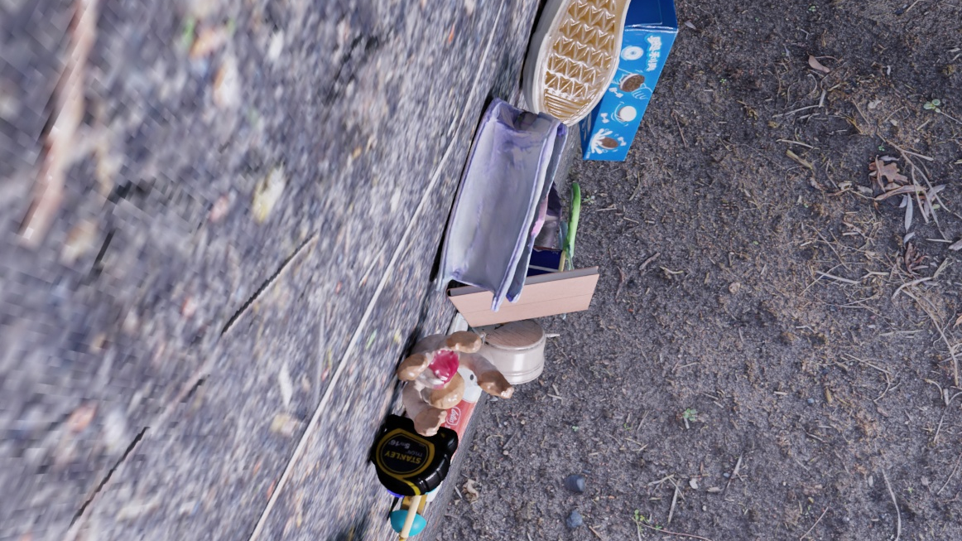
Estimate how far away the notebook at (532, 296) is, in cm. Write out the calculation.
Edge pixels: (448, 299), (599, 275)
Real size parallel to the image plane ≈ 16.0 cm
Size in the image = √((599 − 448)² + (299 − 275)²) = 153 px
Focal length ≈ 760 px
Distance from the camera = focal length × real size / size in the image = 760 × 16.0 / 153 = 79.5 cm
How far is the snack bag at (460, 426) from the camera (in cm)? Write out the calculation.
Edge pixels: (474, 377), (427, 500)
Real size parallel to the image plane ≈ 17.6 cm
Size in the image = √((474 − 427)² + (500 − 377)²) = 132 px
Distance from the camera = focal length × real size / size in the image = 760 × 17.6 / 132 = 101.3 cm
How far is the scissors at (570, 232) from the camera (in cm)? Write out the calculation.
Edge pixels: (576, 182), (565, 270)
Real size parallel to the image plane ≈ 11.1 cm
Size in the image = √((576 − 565)² + (270 − 182)²) = 89 px
Distance from the camera = focal length × real size / size in the image = 760 × 11.1 / 89 = 94.8 cm
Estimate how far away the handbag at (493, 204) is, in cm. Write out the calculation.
Edge pixels: (549, 115), (490, 308)
Real size parallel to the image plane ≈ 16.5 cm
Size in the image = √((549 − 490)² + (308 − 115)²) = 202 px
Distance from the camera = focal length × real size / size in the image = 760 × 16.5 / 202 = 62.1 cm
